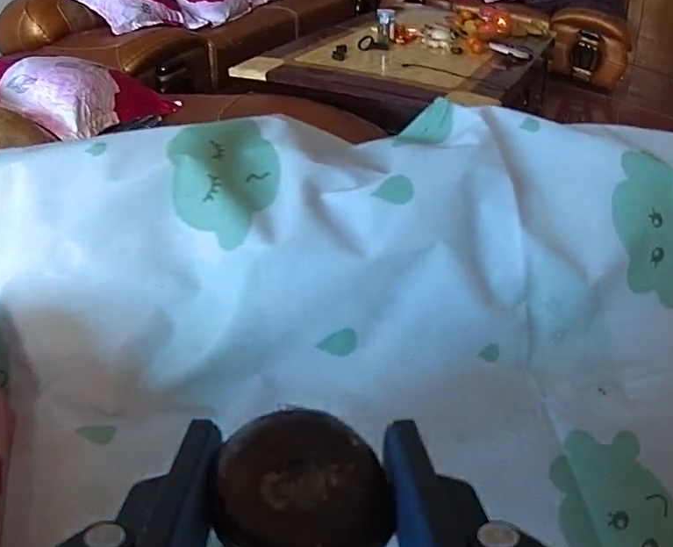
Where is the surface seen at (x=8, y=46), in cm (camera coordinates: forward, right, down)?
(195.1, -146.3, -105.5)

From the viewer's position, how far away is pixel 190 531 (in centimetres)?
8.6

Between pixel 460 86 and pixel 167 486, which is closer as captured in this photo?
pixel 167 486

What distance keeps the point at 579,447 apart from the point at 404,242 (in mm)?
92

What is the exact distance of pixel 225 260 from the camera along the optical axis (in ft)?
0.580

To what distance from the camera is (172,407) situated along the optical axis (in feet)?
0.567

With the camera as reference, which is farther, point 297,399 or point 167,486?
point 297,399

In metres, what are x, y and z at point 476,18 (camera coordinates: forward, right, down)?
(1.860, 0.547, -0.981)

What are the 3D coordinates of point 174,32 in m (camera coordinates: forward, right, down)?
(1.917, -0.629, -0.969)

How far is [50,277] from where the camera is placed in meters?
0.176

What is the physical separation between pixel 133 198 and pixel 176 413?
7.8cm

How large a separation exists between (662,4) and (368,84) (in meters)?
3.319

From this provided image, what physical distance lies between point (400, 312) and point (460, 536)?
106 millimetres

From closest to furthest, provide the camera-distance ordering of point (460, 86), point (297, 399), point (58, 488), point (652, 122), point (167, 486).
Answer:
point (167, 486), point (58, 488), point (297, 399), point (460, 86), point (652, 122)

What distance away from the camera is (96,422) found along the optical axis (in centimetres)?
16.2

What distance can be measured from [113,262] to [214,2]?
2519mm

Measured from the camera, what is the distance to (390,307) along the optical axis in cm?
18.1

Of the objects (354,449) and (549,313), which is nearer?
(354,449)

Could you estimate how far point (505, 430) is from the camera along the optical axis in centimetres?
16.9

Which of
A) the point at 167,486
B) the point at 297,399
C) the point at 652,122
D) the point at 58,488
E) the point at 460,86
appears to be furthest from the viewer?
the point at 652,122

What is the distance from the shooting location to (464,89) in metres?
1.386

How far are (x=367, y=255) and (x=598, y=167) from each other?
0.106 metres

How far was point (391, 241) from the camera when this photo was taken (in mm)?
177
